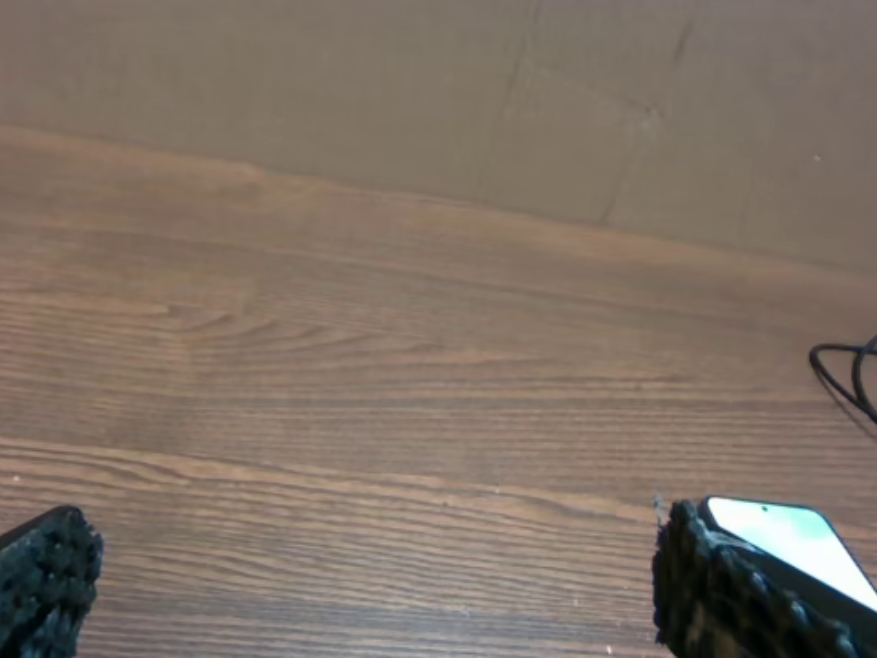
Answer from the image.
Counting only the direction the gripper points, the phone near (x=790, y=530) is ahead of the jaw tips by 17.1 cm.
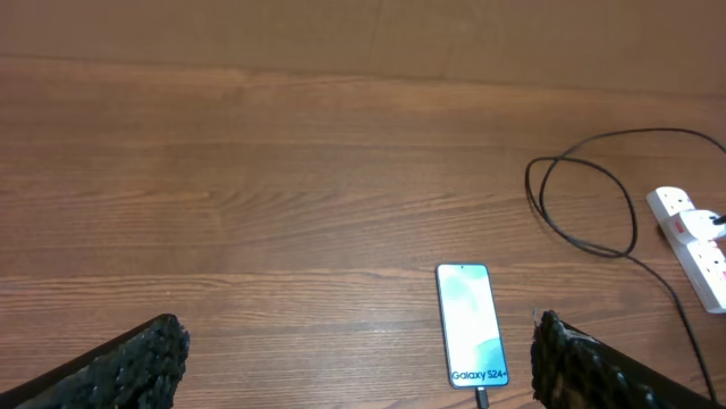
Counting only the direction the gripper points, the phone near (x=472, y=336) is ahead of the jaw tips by 28.7 cm.
